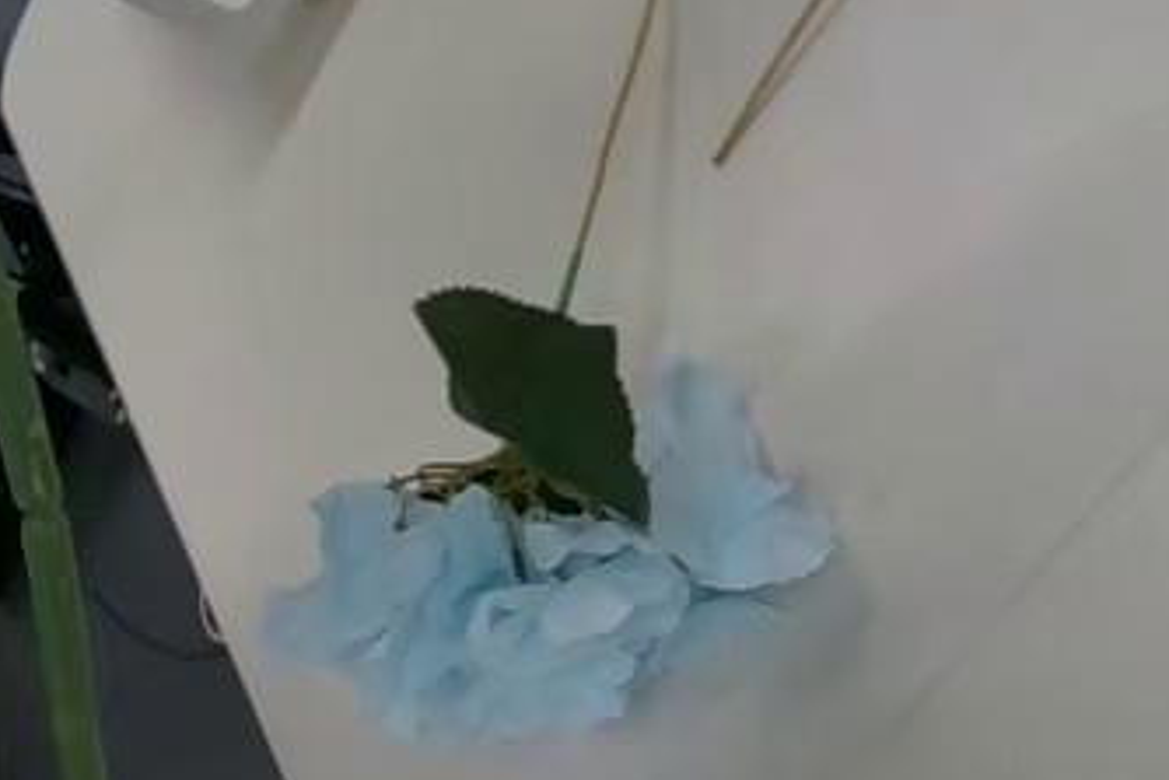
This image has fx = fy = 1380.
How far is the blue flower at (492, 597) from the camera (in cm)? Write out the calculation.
True span ≈ 14.7 cm
Edges: (308, 663), (793, 490)
Span in the image = √((793 − 308)² + (663 − 490)²) = 515 px
Depth = focal length × true span ÷ span in the image = 1380 × 14.7 ÷ 515 = 39.4 cm
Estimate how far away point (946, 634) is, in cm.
35.5
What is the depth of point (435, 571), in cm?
38.1
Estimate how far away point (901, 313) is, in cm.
38.5
